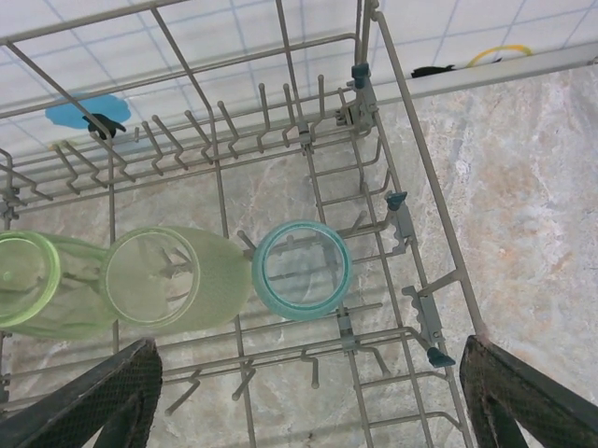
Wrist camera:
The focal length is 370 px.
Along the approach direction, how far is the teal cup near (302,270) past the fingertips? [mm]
Roughly 110 millimetres.
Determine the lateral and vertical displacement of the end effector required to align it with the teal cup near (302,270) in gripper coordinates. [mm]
4 millimetres to the left and 44 millimetres down.
